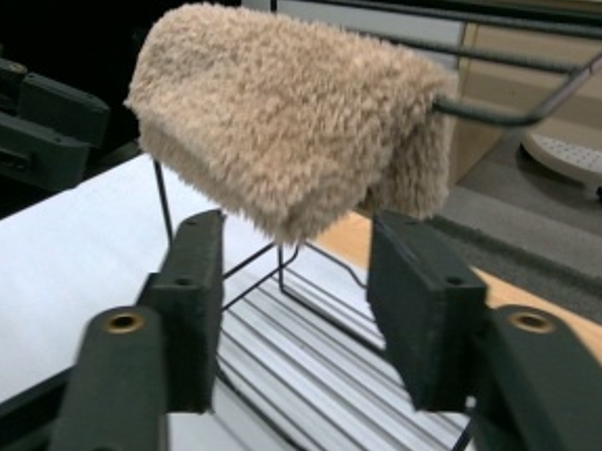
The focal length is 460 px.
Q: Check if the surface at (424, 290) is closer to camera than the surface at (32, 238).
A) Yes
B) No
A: A)
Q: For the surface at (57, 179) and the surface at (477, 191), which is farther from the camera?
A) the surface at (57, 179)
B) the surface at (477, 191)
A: B)
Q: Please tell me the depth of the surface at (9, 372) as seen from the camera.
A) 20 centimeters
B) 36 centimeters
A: B)
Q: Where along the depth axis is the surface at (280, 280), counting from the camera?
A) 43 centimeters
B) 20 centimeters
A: A)
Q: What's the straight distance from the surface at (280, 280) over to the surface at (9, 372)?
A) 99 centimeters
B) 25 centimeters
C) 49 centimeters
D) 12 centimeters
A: B)
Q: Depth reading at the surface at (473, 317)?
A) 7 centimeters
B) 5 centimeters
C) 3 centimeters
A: A)
